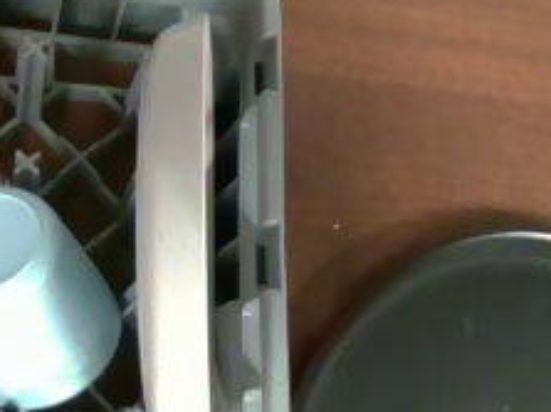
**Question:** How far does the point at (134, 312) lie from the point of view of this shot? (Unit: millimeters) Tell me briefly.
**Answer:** 414 mm from the camera.

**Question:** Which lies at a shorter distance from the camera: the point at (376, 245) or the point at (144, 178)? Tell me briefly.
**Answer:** The point at (144, 178), it seems.

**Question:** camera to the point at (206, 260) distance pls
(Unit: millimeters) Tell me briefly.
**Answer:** Roughly 275 mm.

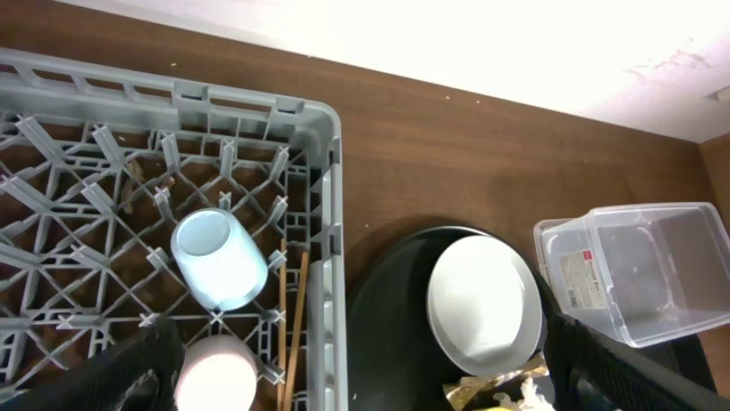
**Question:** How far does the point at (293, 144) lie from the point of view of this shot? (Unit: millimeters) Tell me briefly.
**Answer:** 457 mm from the camera.

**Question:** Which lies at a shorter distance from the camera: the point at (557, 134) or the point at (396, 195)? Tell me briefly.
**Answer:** The point at (396, 195), it seems.

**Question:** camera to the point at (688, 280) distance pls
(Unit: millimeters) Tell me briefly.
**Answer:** Roughly 658 mm.

